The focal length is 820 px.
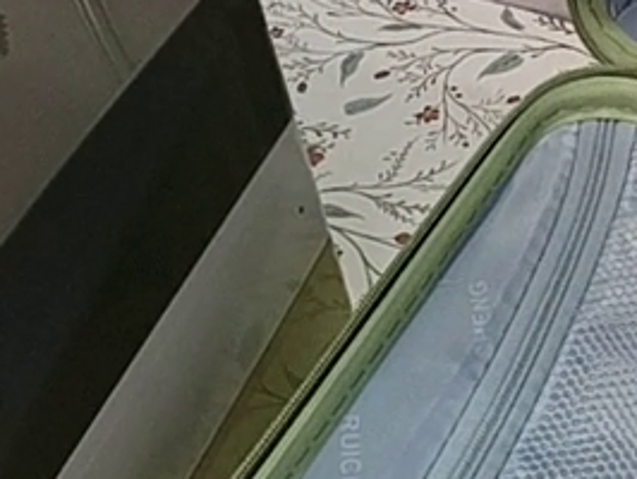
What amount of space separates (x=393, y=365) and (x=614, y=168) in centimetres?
11.8

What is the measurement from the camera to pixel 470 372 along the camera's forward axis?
0.269 m

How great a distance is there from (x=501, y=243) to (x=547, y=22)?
0.278 meters

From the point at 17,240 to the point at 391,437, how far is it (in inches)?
5.32

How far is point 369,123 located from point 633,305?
0.805ft

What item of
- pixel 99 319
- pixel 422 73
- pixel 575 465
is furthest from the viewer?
pixel 422 73

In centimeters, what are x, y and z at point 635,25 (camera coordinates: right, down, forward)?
(14.2, -9.3, 33.6)

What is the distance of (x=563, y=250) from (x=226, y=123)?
0.131 meters

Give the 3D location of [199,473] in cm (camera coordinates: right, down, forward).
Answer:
(-4.1, 8.3, 28.2)

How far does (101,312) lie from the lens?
220 mm

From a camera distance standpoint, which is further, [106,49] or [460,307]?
[460,307]

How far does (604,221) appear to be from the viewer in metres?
0.294

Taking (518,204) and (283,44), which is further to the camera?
(283,44)

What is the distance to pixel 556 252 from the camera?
290mm

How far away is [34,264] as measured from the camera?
0.632 feet

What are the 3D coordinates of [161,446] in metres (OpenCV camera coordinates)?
(-0.051, 0.068, 0.259)

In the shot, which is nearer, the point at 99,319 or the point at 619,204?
the point at 99,319

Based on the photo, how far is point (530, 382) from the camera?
10.63 inches

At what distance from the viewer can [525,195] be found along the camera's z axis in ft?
0.988

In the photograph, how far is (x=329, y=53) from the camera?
0.534m

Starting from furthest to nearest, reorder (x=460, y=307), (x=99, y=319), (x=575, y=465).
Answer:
(x=460, y=307) > (x=575, y=465) > (x=99, y=319)

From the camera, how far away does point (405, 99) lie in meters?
0.494

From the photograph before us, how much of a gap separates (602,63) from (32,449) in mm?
247
